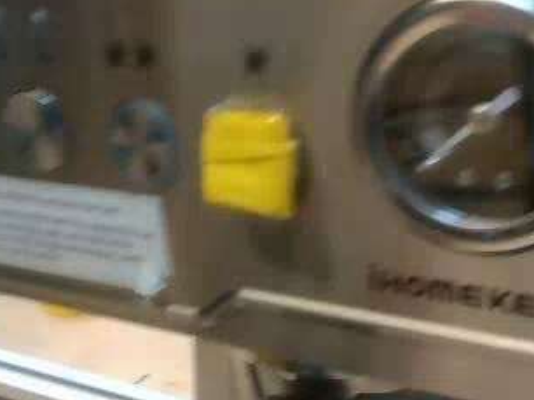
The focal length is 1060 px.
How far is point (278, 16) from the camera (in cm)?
20.2
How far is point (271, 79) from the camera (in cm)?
20.9
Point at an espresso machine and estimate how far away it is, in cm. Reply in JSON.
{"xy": [362, 144], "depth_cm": 20.4}
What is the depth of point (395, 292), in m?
0.215
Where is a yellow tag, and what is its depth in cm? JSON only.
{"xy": [248, 147], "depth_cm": 21.3}
